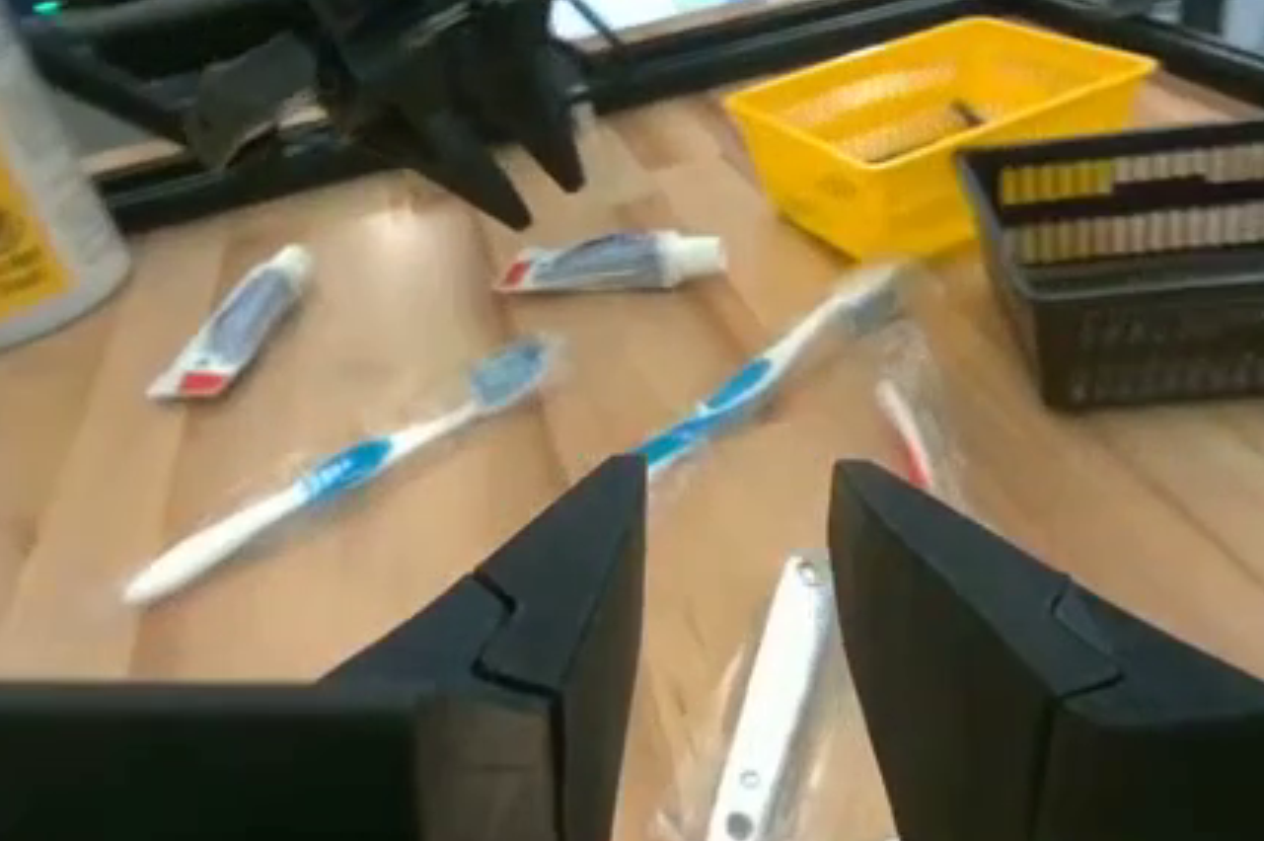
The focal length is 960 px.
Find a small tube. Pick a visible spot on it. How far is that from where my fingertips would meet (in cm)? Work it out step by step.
Where the fingertips would meet: at (756, 493), depth ≈ 10.9 cm
Small tube: at (655, 259), depth ≈ 40.9 cm
Forward = object depth − fingertip depth = 40.9 − 10.9 = 30.0 cm
Right of the fingertips ≈ -1.4 cm
Down from the fingertips ≈ -4.8 cm
Distance = √(forward² + right² + down²) = √(30.0² + (-1.4)² + (-4.8)²) = 30.4 cm
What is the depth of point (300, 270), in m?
0.456
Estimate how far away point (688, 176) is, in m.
0.512
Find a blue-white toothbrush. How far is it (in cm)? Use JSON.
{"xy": [510, 371], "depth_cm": 36.3}
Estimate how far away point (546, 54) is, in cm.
37.0
